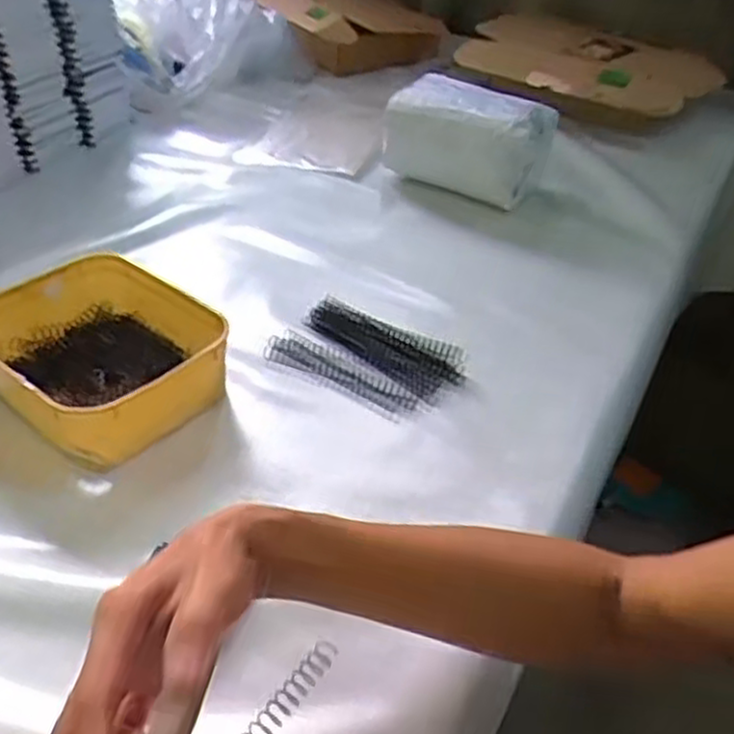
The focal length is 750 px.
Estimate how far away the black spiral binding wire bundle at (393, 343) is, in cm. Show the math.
Endpoints: (323, 298), (461, 387)
Physical span ≈ 15.1 cm
Span in the image = sqrt((461 - 323)^2 + (387 - 298)^2) = 164 px
Distance from the camera = focal length * physical span / span in the image = 750 * 15.1 / 164 = 69.1 cm
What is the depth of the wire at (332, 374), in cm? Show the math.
Endpoints: (268, 339), (416, 410)
Physical span ≈ 14.6 cm
Span in the image = sqrt((416 - 268)^2 + (410 - 339)^2) = 164 px
Distance from the camera = focal length * physical span / span in the image = 750 * 14.6 / 164 = 66.8 cm
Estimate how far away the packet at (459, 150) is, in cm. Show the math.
Endpoints: (385, 110), (546, 163)
Physical span ≈ 20.8 cm
Span in the image = sqrt((546 - 385)^2 + (163 - 110)^2) = 169 px
Distance from the camera = focal length * physical span / span in the image = 750 * 20.8 / 169 = 92.3 cm
